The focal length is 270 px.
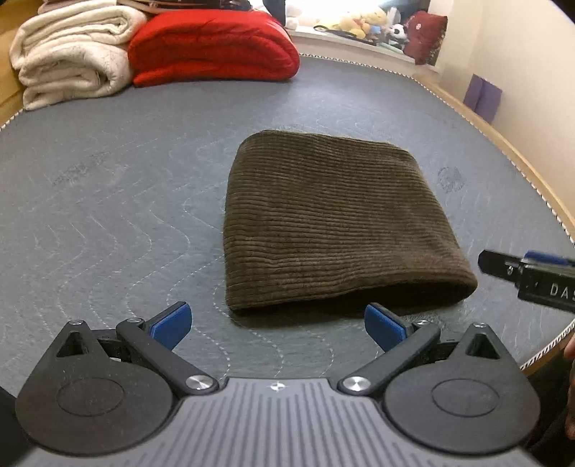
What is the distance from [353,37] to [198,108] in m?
1.128

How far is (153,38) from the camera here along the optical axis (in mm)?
575

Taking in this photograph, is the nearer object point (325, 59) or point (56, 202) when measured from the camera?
point (56, 202)

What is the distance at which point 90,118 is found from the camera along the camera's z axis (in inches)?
20.82

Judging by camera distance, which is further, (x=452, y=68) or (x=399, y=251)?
(x=452, y=68)

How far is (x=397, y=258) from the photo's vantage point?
24.4cm

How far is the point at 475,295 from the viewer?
0.269 metres

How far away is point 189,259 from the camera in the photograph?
0.281 m

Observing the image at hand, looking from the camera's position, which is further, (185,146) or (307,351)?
(185,146)

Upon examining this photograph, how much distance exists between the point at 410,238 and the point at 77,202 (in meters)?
0.459

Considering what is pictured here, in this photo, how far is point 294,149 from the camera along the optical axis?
300mm

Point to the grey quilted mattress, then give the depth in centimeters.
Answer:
[107,201], 32.5 centimeters

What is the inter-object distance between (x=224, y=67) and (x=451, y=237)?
2.646 feet

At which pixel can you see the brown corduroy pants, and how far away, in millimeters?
(323, 215), 269 millimeters

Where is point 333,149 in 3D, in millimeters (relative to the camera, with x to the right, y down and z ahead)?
(63, -112, 317)

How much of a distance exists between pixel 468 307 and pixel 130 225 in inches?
16.97

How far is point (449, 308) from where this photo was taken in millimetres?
255

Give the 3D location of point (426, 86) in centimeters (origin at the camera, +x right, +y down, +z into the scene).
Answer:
(78.4, -83.7, 113.3)

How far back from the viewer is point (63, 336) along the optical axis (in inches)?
2.62
